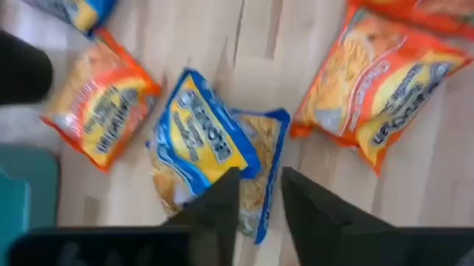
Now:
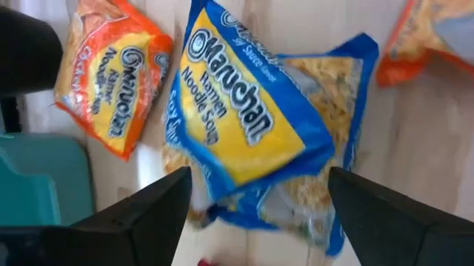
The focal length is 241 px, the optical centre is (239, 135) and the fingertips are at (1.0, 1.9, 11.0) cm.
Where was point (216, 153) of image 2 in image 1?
[197, 167]
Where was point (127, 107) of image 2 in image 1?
[116, 131]
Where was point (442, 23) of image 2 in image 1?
[317, 111]
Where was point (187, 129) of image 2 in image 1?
[176, 151]
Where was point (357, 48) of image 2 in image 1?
[278, 116]
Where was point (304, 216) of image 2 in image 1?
[242, 214]
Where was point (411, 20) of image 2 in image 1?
[306, 104]
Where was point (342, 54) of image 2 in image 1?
[271, 116]
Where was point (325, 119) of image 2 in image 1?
[259, 152]
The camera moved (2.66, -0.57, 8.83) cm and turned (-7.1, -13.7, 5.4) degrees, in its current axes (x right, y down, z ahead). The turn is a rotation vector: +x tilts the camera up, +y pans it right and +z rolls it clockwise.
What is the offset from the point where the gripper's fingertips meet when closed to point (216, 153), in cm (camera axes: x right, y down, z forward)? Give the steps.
Match in image 1: (197, 167)
Lens distortion: small
Without the rotation = (197, 167) rotated by (7.1, 13.7, -5.4) degrees = (257, 138)
Disparity in x = 257 - 216 = 41 px
Pixels from centre = 257 - 239 = 18 px
Depth = (focal length * move right - pixels from centre * move ahead) / disparity = (241 * 2.66 - 18 * 8.83) / 41 = (641.06 - 158.94) / 41 = 482.12 / 41 = 11.8 cm
Right of the camera = (x - centre x) * depth / focal length = (216 - 239) * 11.8 / 241 = -1.1 cm
Down from the camera = (y - centre y) * depth / focal length = (153 - 135) * 11.8 / 241 = 0.9 cm
From the fingertips = (right, down, depth) - fingertips = (-1.1, 0.9, 11.8) - (1.0, 1.9, 11.0) = (-2.1, -1.0, 0.8) cm
Would the fingertips close on that exact spot? maybe
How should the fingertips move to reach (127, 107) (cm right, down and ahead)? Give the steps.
Match in image 1: (116, 131)
Lens distortion: small
Without the rotation = (116, 131) rotated by (7.1, 13.7, -5.4) degrees = (180, 111)
Disparity in x = 180 - 127 = 53 px
Pixels from centre = 180 - 239 = -59 px
Depth = (focal length * move right - pixels from centre * move ahead) / disparity = (241 * 2.66 - (-59) * 8.83) / 53 = (641.06 - (-520.97)) / 53 = 1162.03 / 53 = 21.9 cm
Right of the camera = (x - centre x) * depth / focal length = (127 - 239) * 21.9 / 241 = -10.2 cm
Down from the camera = (y - centre y) * depth / focal length = (107 - 135) * 21.9 / 241 = -2.5 cm
From the fingertips = (right, down, depth) - fingertips = (-10.2, -2.5, 21.9) - (1.0, 1.9, 11.0) = (-11.2, -4.4, 10.9) cm
Would the fingertips close on that exact spot? no
